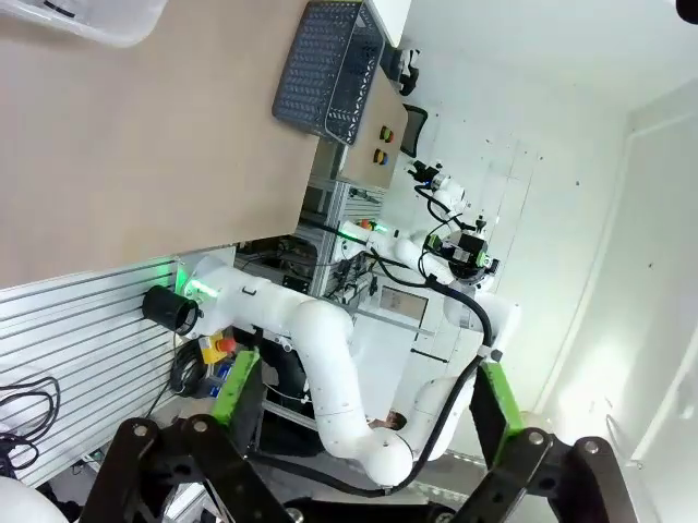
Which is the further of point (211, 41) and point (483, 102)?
point (483, 102)

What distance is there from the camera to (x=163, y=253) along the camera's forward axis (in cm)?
60.3

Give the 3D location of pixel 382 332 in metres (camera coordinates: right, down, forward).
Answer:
(0.203, 0.402, 2.397)

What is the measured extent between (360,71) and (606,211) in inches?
122.23

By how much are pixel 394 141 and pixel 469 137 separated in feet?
4.604

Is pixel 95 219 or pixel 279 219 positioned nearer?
pixel 95 219

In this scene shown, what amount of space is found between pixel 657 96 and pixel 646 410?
2.621 m

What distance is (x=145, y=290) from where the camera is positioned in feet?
2.573

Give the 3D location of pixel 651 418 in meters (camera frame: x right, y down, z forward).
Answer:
(1.749, 0.877, 1.682)

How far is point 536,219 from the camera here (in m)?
3.226

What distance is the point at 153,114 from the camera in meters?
0.481

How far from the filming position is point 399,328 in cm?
239.9

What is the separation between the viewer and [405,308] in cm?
275.3

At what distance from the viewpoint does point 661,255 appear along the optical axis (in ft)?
6.905

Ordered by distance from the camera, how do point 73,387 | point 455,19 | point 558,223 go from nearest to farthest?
point 73,387 → point 455,19 → point 558,223

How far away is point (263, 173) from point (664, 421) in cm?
245.2

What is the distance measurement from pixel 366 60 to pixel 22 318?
3.161 feet

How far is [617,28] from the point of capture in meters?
2.048

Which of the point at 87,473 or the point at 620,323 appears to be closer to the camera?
the point at 87,473

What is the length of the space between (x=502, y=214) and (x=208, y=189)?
311.1 cm

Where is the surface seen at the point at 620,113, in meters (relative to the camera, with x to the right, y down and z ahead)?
(2.557, -1.449, 2.913)

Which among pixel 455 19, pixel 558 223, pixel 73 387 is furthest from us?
pixel 558 223

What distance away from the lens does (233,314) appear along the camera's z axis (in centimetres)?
90.1
